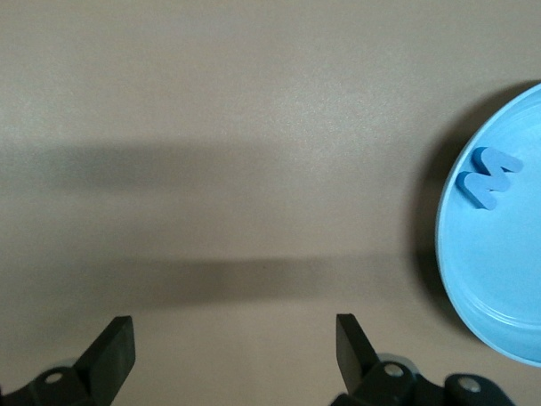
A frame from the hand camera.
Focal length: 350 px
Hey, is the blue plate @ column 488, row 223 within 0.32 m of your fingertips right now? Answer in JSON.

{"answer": true}

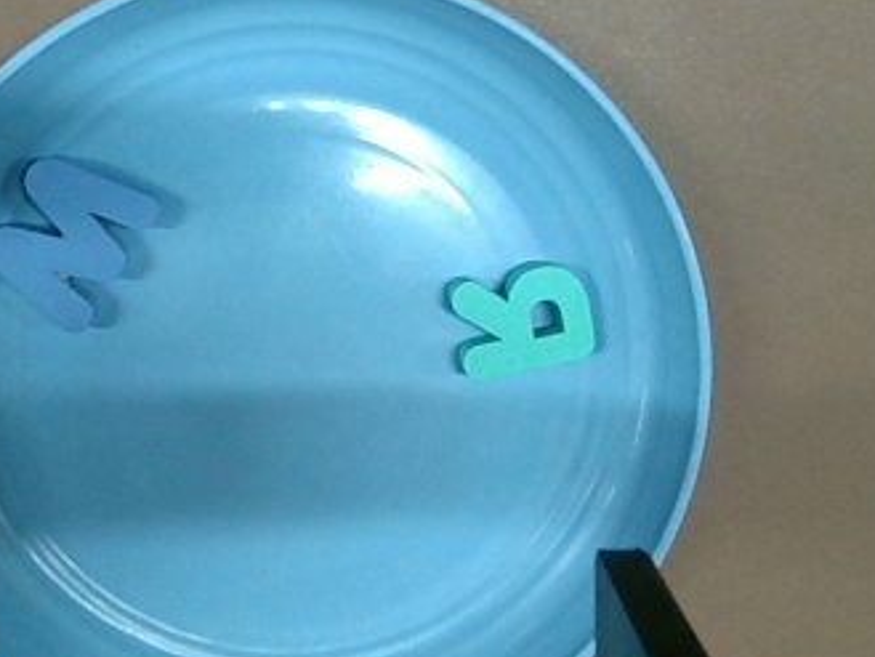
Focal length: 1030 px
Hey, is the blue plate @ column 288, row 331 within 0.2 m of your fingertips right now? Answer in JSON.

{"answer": true}

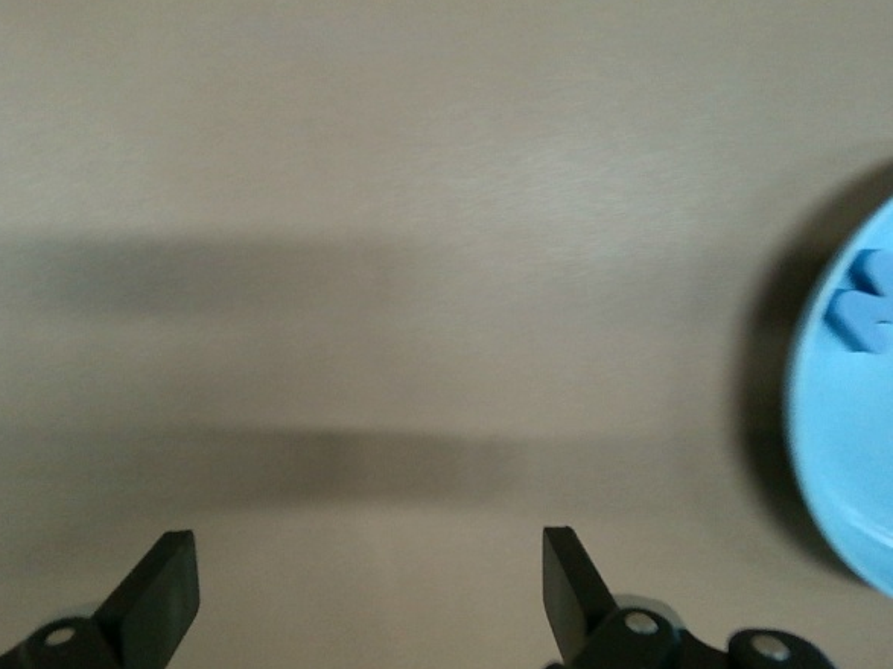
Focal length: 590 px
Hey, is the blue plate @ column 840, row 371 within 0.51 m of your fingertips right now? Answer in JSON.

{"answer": true}

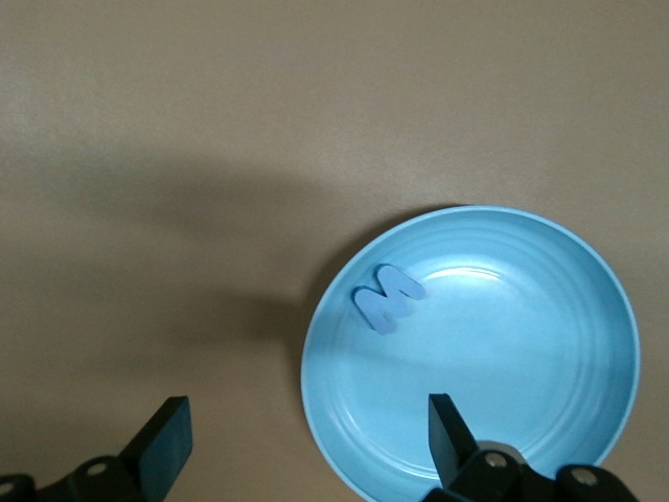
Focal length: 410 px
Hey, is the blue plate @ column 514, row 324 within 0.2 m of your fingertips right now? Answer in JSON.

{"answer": true}

